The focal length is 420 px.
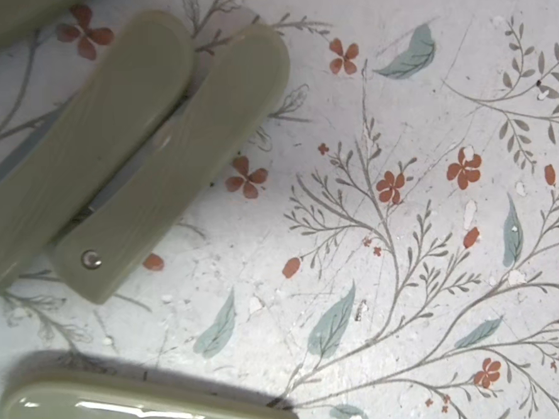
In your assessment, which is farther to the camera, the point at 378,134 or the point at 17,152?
the point at 378,134

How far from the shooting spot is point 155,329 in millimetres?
154

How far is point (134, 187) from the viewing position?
0.145 meters

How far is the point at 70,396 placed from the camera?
147 mm

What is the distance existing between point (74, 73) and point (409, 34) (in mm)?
113

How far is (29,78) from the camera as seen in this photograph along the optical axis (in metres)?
0.138

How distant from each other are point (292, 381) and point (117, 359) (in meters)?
0.063

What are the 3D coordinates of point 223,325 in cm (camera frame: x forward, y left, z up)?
(15.9, 2.0, -4.0)

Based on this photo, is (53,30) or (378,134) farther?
(378,134)

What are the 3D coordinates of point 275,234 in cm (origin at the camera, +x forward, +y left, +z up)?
(15.8, 0.1, -0.9)

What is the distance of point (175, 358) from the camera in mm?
157

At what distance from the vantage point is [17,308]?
14.5 centimetres

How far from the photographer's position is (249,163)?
6.05 inches

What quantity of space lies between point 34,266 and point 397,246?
0.125 meters

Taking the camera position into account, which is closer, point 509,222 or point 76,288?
point 76,288

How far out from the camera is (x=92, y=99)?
5.53 inches

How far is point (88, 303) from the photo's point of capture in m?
0.149

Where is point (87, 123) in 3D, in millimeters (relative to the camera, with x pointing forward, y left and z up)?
(141, 57, 24)

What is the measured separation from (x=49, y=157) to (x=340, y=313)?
4.33 inches

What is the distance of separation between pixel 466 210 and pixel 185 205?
4.45 inches

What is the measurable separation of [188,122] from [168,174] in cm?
1.7
